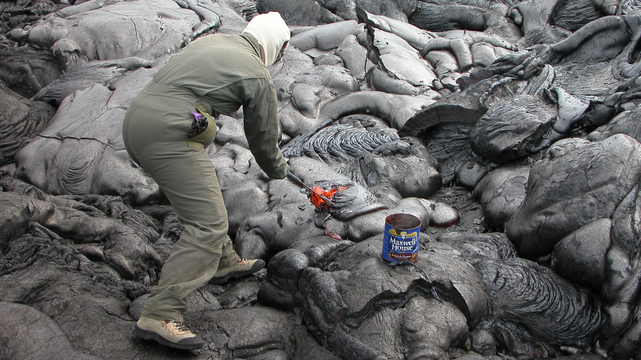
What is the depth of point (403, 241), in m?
2.801
